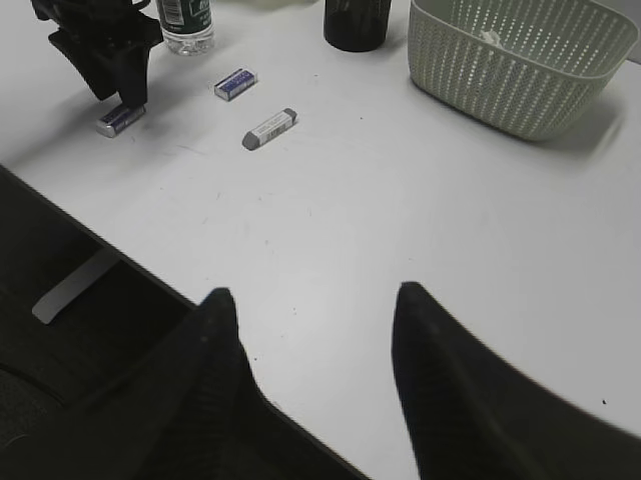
Find the depth of the point at (162, 88).
[A] 881 mm [B] 531 mm [C] 320 mm [D] 193 mm
B
How much distance separates the camera from the point at (529, 356)?
[A] 1324 mm [B] 352 mm [C] 683 mm
B
For this photo, is the point at (35, 413) or the point at (297, 144) closer to the camera?
[A] the point at (35, 413) [B] the point at (297, 144)
B
distance from camera to the point at (22, 346)?
[A] 1098 mm [B] 500 mm [C] 2410 mm [D] 5292 mm
A
Find the depth of the point at (163, 44).
[A] 2275 mm [B] 1149 mm [C] 580 mm
C
Please report the distance between the lens and the point at (399, 156).
[A] 236 mm [B] 479 mm
B
